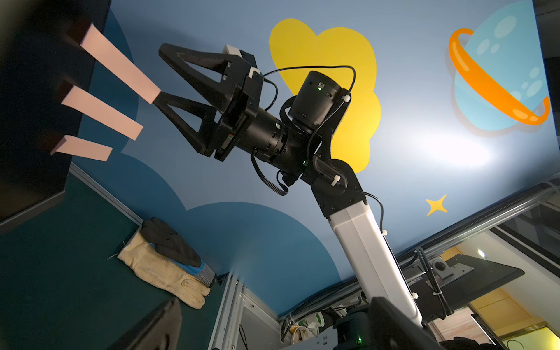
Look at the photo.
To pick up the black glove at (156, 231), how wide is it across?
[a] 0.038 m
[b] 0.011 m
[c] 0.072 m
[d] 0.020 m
c

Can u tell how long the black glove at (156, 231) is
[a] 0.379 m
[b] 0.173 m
b

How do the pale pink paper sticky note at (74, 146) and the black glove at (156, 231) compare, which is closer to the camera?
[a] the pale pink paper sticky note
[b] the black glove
a

